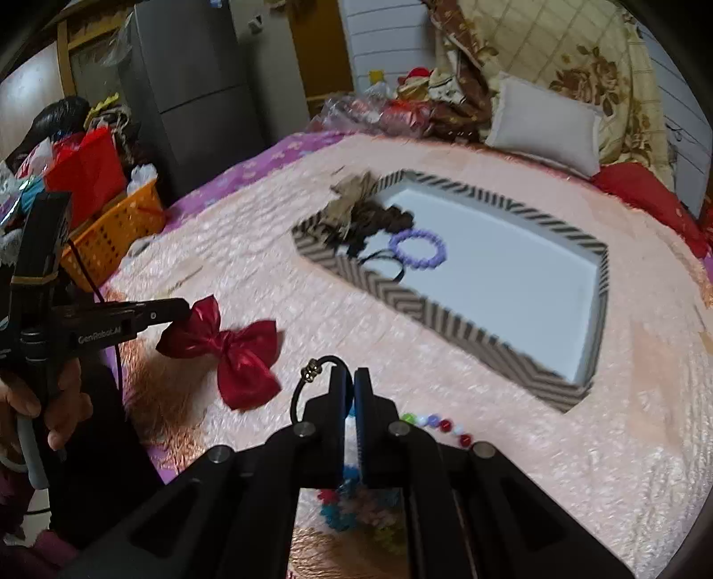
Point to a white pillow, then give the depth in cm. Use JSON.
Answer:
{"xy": [544, 123], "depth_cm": 55.4}

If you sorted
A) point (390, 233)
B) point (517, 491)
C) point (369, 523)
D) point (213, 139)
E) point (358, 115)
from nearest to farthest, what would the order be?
point (517, 491) < point (369, 523) < point (390, 233) < point (358, 115) < point (213, 139)

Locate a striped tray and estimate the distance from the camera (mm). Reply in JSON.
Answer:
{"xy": [392, 292], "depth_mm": 229}

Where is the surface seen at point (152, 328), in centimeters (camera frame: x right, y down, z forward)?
(-24.2, 3.0, 28.4)

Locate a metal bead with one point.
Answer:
(310, 369)

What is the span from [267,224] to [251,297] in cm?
16.8

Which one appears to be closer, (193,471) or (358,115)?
(193,471)

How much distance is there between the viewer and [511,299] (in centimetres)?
22.9

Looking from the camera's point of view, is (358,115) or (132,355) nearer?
(132,355)

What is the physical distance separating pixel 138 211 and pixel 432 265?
0.583m

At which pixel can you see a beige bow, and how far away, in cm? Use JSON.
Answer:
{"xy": [352, 196], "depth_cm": 32.1}

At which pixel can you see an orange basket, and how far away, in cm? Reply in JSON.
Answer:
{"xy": [116, 227], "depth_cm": 41.3}

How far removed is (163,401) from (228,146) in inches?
55.66

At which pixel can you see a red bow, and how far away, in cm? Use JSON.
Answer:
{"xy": [227, 348], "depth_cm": 20.7}

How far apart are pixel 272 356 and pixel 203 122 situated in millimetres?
1362

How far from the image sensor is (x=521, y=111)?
59.8 centimetres

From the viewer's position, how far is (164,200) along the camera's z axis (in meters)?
1.141

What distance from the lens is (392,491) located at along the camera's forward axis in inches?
5.20

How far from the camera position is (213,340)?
20.3 cm

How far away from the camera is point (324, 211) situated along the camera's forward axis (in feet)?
0.986

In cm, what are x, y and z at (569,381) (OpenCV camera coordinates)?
(14.9, 5.1, 12.9)

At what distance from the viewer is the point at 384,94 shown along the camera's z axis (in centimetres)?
82.7

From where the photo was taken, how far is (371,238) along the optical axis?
0.328 metres
